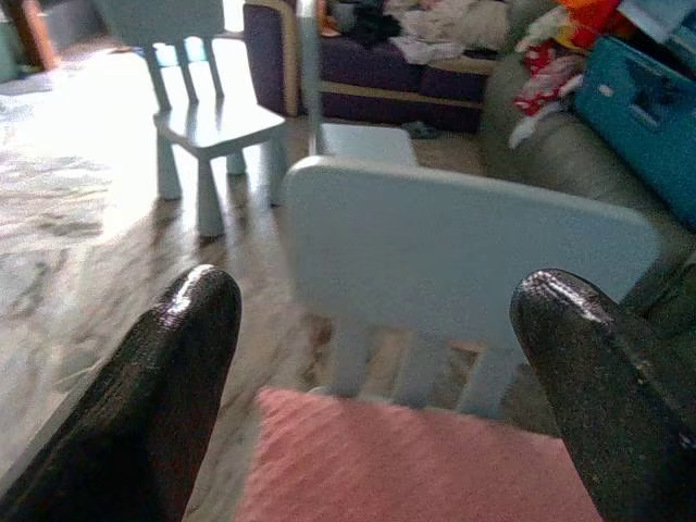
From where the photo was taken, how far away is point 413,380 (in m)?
0.54

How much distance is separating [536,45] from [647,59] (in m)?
0.39

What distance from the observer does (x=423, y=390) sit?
0.54m

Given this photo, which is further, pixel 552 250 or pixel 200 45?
pixel 200 45

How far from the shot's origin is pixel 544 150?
41.37 inches

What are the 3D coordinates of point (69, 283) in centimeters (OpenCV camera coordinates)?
(-67.6, 5.1, 105.2)

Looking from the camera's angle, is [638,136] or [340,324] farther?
[638,136]

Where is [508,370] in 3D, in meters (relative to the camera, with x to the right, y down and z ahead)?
(0.178, 0.125, 0.513)

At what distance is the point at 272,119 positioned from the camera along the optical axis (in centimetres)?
120.6

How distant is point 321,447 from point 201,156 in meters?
0.82

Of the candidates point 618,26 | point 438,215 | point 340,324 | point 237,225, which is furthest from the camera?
point 237,225

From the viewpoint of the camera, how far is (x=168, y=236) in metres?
1.20

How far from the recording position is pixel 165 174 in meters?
1.28

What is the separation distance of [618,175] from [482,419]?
606mm

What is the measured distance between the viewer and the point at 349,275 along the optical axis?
17.99 inches

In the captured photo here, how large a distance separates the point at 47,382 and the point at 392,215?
0.84 m

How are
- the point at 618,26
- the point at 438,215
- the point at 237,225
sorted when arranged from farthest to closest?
the point at 237,225 > the point at 618,26 > the point at 438,215

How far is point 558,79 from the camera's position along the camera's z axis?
43.18 inches

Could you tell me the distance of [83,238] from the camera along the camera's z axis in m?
1.16

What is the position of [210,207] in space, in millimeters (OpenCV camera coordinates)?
(-375, -144, 1168)

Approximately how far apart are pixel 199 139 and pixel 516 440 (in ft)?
3.12

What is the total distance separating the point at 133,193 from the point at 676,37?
4.456 ft

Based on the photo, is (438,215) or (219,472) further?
(219,472)
